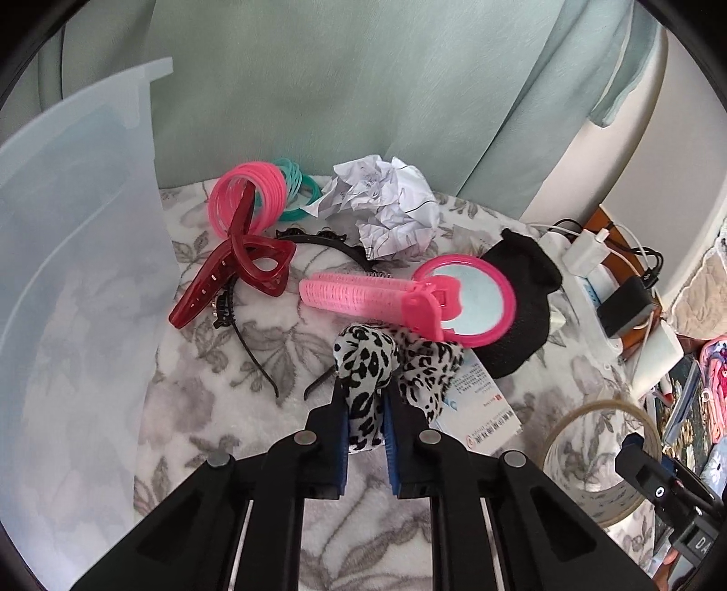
farther object (the pink curler at <359, 298> | the leopard scrunchie at <364, 364>): the pink curler
farther from camera (the surface at <239, 147> vs the desk at <205, 387>): the surface at <239, 147>
farther target (the surface at <189, 133>, the printed card at <477, 405>): the surface at <189, 133>
viewer distance to the surface at <317, 337>: 18.6 centimeters
closer to camera (the surface at <300, 162> vs the surface at <390, 332>): the surface at <390, 332>
